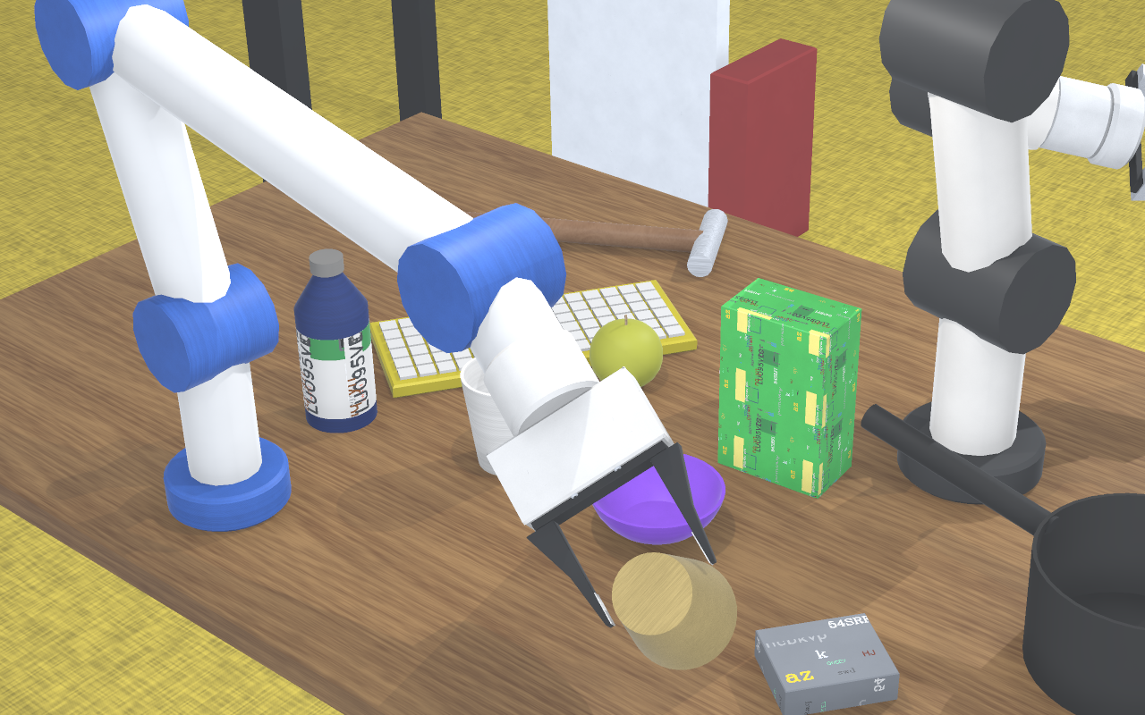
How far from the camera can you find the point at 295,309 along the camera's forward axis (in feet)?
5.42

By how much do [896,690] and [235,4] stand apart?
3.89 meters

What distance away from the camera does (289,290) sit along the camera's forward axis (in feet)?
6.34

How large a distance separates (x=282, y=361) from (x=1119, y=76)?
9.985ft

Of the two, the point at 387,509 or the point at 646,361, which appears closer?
the point at 387,509

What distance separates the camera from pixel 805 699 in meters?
1.34

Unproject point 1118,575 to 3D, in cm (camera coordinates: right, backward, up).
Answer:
(42.8, -144.9, -17.1)

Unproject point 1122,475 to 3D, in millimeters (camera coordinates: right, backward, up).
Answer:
(477, -1605, -102)

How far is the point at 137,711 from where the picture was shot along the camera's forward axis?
97.49 inches

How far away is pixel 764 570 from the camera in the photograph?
149.8cm

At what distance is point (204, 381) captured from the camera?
1499 millimetres

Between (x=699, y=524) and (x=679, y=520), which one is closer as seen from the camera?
(x=699, y=524)

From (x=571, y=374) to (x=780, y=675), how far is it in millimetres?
291

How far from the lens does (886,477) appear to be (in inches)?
63.34

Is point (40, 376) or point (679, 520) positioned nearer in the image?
point (679, 520)

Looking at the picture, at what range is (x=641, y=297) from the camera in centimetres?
187.2

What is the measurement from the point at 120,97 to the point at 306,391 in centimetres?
36.1
